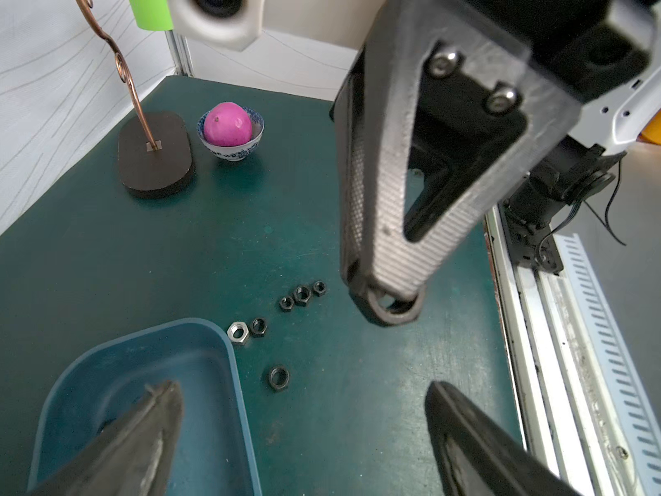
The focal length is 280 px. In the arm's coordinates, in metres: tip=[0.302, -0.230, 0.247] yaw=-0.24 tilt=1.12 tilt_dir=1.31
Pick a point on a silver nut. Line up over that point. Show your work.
Silver nut: pixel (238, 333)
Spot straight below the gripper: (298, 442)
Gap right in the picture ≈ -0.074 m
Gap up in the picture ≈ 0.104 m
Picture right, in the arm's axes = (cos(yaw), sin(yaw)) = (cos(-0.24), sin(-0.24)) = (0.971, -0.238)
Picture up, in the arm's axes = (-sin(yaw), cos(yaw)) = (0.238, 0.971)
Move = gap right * picture right + gap up * picture up = -0.074 * (0.971, -0.238) + 0.104 * (0.238, 0.971) = (-0.047, 0.119) m
Target = tip + move = (0.302, -0.230) + (-0.047, 0.119) = (0.255, -0.111) m
Length of the move = sqrt((-0.047)^2 + 0.119^2) = 0.128 m
Lined up before the move (within 0.02 m)? 0.128 >= 0.02, so no
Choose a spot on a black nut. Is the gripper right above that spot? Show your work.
Black nut: pixel (301, 293)
Spot straight below the gripper: (298, 442)
Gap right in the picture ≈ 0.003 m
Gap up in the picture ≈ 0.154 m
Picture right, in the arm's axes = (cos(yaw), sin(yaw)) = (cos(-0.24), sin(-0.24)) = (0.971, -0.238)
Picture up, in the arm's axes = (-sin(yaw), cos(yaw)) = (0.238, 0.971)
Move = gap right * picture right + gap up * picture up = 0.003 * (0.971, -0.238) + 0.154 * (0.238, 0.971) = (0.040, 0.149) m
Target = tip + move = (0.302, -0.230) + (0.040, 0.149) = (0.342, -0.081) m
Length of the move = sqrt(0.040^2 + 0.149^2) = 0.154 m
Lined up (within 0.02 m)? 0.154 >= 0.02, so no
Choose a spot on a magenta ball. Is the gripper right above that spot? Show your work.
Magenta ball: pixel (227, 122)
Spot straight below the gripper: (298, 442)
Gap right in the picture ≈ -0.117 m
Gap up in the picture ≈ 0.395 m
Picture right, in the arm's axes = (cos(yaw), sin(yaw)) = (cos(-0.24), sin(-0.24)) = (0.971, -0.238)
Picture up, in the arm's axes = (-sin(yaw), cos(yaw)) = (0.238, 0.971)
Move = gap right * picture right + gap up * picture up = -0.117 * (0.971, -0.238) + 0.395 * (0.238, 0.971) = (-0.020, 0.411) m
Target = tip + move = (0.302, -0.230) + (-0.020, 0.411) = (0.282, 0.181) m
Length of the move = sqrt((-0.020)^2 + 0.411^2) = 0.411 m
Lined up (within 0.02 m)? 0.411 >= 0.02, so no
